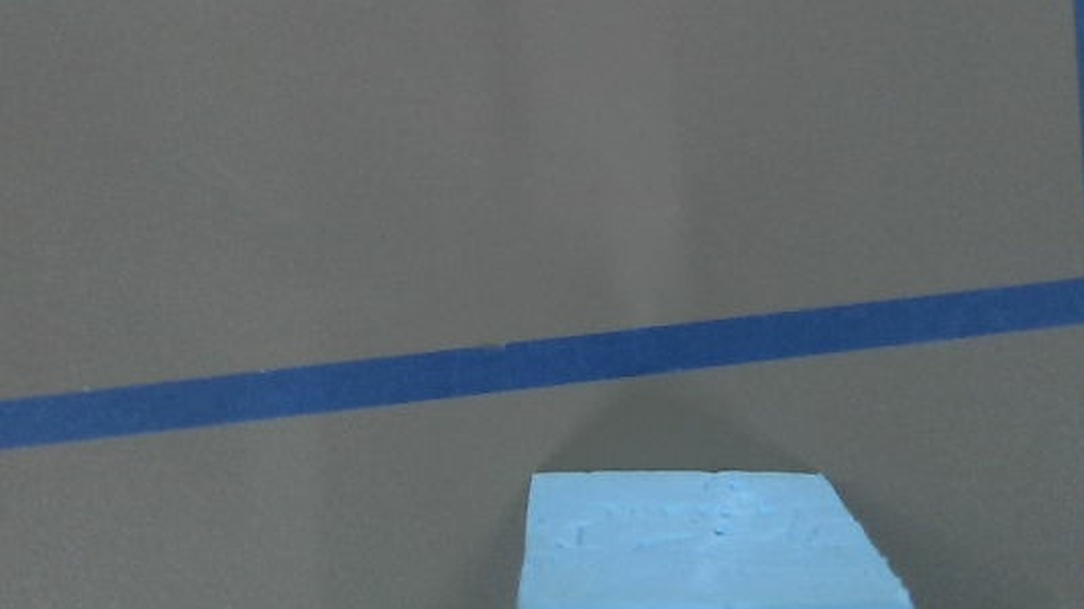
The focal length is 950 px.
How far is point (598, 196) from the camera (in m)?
0.195
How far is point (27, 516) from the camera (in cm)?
19.0
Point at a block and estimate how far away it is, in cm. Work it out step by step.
Pixel: (710, 581)
Edge pixels: (520, 582), (901, 582)
Span in pixels = 901 − 520 = 381 px
Real span ≈ 6.0 cm
Depth = focal length × real span / span in pixels = 950 × 6.0 / 381 = 15.0 cm
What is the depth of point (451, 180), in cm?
19.2
